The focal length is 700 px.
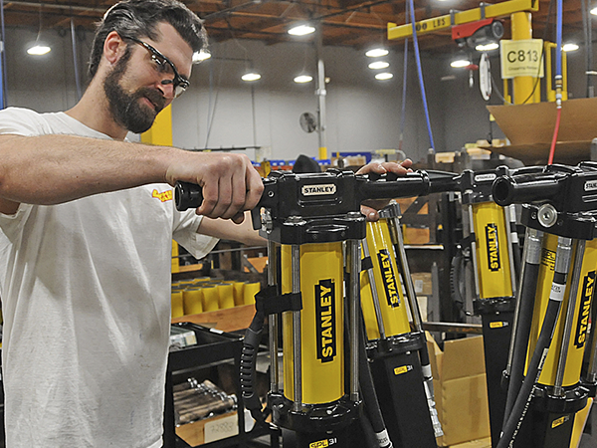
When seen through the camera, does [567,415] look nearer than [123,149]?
No

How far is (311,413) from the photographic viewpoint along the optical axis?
112 centimetres

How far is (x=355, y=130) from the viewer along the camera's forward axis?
17.9m

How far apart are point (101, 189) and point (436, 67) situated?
1927 cm

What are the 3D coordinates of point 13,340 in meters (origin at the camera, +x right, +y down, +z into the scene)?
(-0.58, 0.24, 1.48)

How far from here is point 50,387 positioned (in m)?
1.44

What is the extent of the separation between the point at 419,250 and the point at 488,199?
193 centimetres

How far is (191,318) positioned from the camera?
4212mm

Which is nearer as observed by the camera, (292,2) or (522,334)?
(522,334)

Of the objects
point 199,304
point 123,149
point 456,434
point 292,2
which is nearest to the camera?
point 123,149

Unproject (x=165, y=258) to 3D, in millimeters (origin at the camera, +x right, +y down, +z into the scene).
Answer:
(-302, 78, 1631)

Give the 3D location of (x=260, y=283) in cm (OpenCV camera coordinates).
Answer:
(-27, 42, 498)

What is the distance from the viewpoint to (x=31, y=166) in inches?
41.8

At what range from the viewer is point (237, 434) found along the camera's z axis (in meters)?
3.59

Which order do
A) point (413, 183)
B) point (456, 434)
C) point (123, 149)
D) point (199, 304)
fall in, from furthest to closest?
1. point (199, 304)
2. point (456, 434)
3. point (413, 183)
4. point (123, 149)

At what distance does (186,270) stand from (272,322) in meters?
4.62

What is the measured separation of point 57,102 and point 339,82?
6.97m

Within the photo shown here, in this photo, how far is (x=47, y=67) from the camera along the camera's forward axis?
1359 centimetres

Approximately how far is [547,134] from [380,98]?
15234 mm

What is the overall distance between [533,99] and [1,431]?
4.36 m

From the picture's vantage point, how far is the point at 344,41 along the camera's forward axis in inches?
673

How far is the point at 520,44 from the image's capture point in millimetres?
4444
